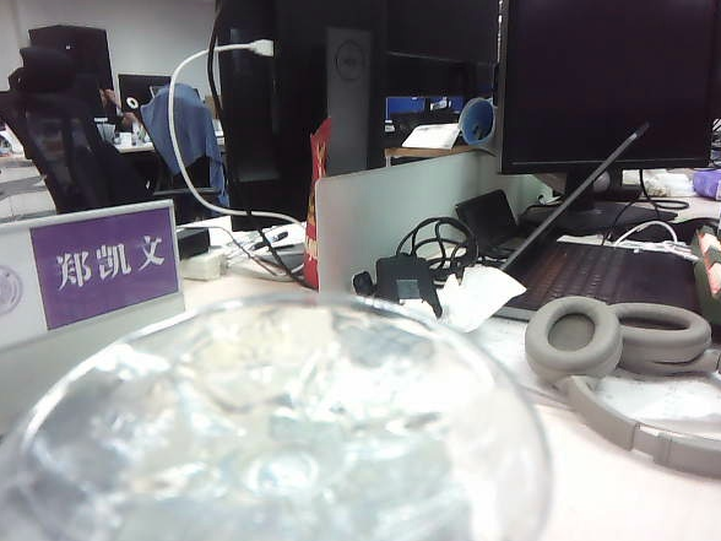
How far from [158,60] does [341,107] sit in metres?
6.18

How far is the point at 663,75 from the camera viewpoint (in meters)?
1.10

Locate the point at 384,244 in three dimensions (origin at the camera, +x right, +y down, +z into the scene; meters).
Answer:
(0.035, -0.037, 0.806)

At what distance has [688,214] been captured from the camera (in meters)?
1.23

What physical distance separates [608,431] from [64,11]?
6697mm

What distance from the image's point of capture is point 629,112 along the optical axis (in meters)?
1.07

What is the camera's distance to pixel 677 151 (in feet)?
3.85

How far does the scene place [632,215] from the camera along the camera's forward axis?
1146 mm

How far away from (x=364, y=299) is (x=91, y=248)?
350 millimetres

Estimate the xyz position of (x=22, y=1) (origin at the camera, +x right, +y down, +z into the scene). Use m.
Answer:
(-3.298, -2.624, 5.421)

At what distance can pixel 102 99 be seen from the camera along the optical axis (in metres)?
4.54

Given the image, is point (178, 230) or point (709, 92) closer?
point (178, 230)

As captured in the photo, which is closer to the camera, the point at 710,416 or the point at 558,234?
the point at 710,416

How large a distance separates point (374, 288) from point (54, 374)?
1.358ft

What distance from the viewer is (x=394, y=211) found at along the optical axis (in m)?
0.81

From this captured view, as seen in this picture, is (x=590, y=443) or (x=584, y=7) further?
(x=584, y=7)

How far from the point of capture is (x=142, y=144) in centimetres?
397.4

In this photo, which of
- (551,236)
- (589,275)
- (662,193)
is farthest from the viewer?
(662,193)

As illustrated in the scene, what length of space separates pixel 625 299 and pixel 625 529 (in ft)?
1.19

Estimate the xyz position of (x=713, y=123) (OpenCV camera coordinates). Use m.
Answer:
(0.765, -0.320, 1.210)

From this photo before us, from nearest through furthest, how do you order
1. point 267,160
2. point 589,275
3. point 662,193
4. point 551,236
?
point 589,275 < point 267,160 < point 551,236 < point 662,193

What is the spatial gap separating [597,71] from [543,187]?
0.42 m

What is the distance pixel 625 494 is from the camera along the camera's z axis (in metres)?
0.36
